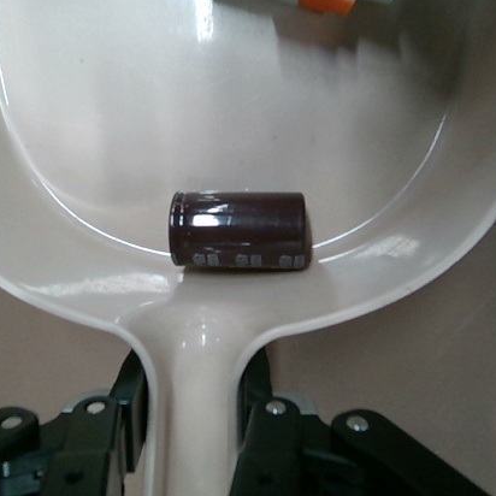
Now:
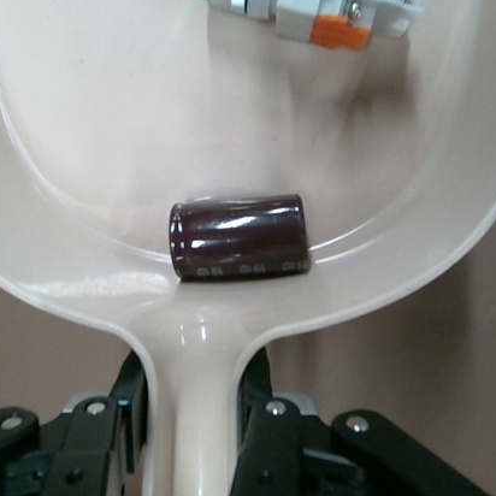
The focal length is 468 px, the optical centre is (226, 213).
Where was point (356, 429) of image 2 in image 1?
on the gripper
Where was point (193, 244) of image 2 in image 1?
moved
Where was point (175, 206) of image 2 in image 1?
moved
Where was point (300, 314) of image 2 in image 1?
moved
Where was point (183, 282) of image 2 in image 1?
moved
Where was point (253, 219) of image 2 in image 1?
moved
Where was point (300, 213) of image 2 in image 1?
moved
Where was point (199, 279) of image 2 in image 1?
moved
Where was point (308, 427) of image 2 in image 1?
on the gripper
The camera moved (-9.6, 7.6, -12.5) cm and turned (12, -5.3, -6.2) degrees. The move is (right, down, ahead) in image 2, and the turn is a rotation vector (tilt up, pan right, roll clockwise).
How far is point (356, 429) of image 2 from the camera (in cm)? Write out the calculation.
Same point in image 1: it moves with the camera, so can't triangulate
Depth ≈ 10.7 cm
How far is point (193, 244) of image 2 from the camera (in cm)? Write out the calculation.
Same point in image 1: it moved, so can't triangulate
Depth ≈ 18.0 cm
